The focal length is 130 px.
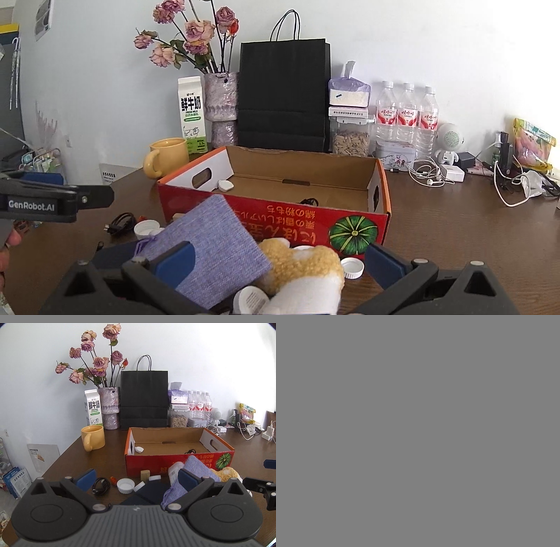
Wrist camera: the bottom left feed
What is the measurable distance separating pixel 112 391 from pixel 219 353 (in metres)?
0.78

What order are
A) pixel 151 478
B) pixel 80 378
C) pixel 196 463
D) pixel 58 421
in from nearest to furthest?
pixel 196 463 → pixel 151 478 → pixel 80 378 → pixel 58 421

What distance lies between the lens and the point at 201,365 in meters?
0.66

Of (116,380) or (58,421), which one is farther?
(58,421)

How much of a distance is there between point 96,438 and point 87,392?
28.3 cm

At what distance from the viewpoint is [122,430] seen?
2.304ft

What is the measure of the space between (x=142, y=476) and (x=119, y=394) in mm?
505

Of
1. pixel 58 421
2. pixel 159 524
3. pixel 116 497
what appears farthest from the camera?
pixel 58 421

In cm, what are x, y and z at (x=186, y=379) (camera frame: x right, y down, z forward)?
(30.3, -36.7, 70.3)

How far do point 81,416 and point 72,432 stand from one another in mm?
144

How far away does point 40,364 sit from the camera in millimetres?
649

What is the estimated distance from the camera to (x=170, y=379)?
710mm

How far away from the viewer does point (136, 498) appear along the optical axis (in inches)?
9.13

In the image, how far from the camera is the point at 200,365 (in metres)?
0.66

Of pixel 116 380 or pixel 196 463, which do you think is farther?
pixel 116 380

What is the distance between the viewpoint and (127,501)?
0.23 metres

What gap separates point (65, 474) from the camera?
13.37 inches

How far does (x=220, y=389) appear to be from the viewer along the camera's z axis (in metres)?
0.71

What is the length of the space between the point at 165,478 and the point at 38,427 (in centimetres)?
105.7

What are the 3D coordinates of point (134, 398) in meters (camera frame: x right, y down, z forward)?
(-0.014, -0.210, 0.658)

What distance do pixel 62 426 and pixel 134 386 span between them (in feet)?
1.96

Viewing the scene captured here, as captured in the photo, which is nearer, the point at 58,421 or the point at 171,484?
the point at 171,484

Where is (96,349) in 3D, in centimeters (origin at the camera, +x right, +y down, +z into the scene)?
(-25.5, -55.6, 63.8)
